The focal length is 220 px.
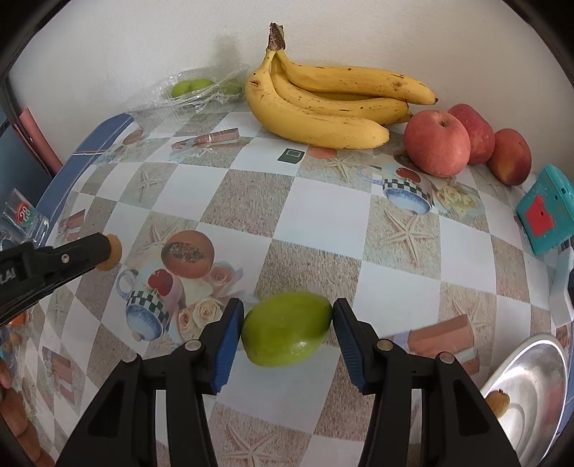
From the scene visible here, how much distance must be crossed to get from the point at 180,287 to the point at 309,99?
0.228 meters

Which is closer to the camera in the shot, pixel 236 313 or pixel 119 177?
pixel 236 313

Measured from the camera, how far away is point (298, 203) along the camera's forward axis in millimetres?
174

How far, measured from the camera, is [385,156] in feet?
0.654

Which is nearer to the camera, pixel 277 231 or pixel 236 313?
pixel 236 313

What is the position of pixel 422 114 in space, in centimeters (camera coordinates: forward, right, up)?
(15.4, 13.3, 12.8)

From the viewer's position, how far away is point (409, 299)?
5.22 inches

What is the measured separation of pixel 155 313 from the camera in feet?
0.474

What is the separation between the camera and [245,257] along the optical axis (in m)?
0.158

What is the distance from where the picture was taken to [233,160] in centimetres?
20.7

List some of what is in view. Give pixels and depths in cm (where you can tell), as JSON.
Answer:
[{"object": "oval green fruit", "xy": [287, 329], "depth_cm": 9.3}, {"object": "brown fruit", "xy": [499, 402]}, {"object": "teal box", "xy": [545, 212]}, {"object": "metal bowl", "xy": [531, 366]}]

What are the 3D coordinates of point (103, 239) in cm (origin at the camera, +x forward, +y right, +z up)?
(10.4, -11.6, 0.5)

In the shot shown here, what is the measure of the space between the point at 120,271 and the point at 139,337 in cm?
6.8

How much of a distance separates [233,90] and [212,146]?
96 mm

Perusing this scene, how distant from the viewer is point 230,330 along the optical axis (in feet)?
0.277

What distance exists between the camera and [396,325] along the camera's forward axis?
0.415 ft

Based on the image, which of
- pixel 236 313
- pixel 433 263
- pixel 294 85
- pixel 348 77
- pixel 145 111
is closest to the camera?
pixel 236 313

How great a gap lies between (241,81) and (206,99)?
71 millimetres
